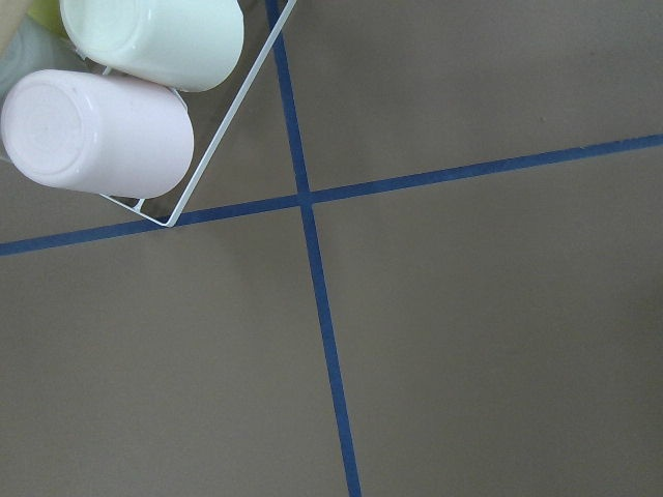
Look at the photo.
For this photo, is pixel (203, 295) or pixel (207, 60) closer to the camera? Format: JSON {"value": "pixel (207, 60)"}
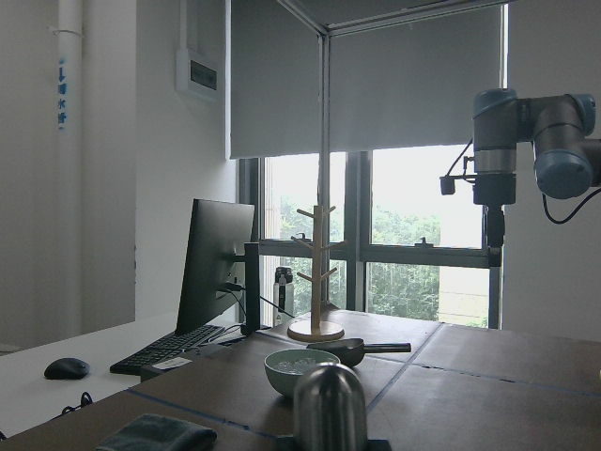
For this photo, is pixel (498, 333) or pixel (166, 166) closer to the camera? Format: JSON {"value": "pixel (498, 333)"}
